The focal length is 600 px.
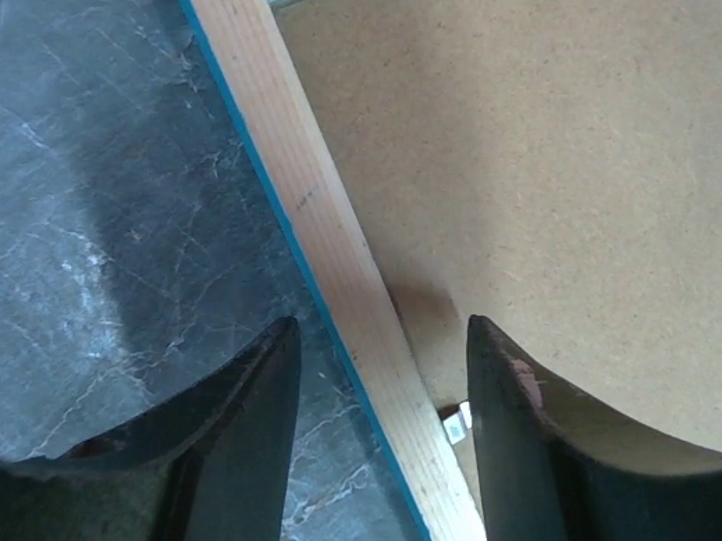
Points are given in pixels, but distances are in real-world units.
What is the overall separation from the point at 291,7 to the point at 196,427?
0.301ft

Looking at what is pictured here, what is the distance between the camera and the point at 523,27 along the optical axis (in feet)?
0.474

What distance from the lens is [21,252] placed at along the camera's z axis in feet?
0.443

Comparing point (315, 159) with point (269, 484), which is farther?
point (315, 159)

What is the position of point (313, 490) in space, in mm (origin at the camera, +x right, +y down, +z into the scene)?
(-13, 60, 166)

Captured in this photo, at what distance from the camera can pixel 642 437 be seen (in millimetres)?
76

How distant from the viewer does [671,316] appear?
17.5 centimetres

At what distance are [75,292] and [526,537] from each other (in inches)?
4.28

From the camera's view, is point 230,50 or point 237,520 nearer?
point 237,520

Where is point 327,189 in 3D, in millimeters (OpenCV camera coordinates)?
(-7, -18, 132)

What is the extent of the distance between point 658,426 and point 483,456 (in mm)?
92

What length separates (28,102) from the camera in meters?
0.130

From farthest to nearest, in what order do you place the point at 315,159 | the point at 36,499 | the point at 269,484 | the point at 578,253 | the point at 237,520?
the point at 578,253 > the point at 315,159 > the point at 269,484 > the point at 237,520 > the point at 36,499

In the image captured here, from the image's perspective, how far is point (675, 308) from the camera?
0.175m

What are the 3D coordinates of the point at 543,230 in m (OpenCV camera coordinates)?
(0.049, -0.011, 0.158)

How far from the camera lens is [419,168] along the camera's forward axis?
5.71 inches

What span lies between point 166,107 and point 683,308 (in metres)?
0.154

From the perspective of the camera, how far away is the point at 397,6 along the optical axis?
0.136m

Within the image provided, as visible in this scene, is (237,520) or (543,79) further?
(543,79)

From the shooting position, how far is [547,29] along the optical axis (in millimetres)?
146

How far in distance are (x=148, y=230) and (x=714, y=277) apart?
6.33 inches

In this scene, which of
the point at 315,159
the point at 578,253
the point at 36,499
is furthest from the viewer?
the point at 578,253

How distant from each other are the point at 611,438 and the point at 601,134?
0.343 ft
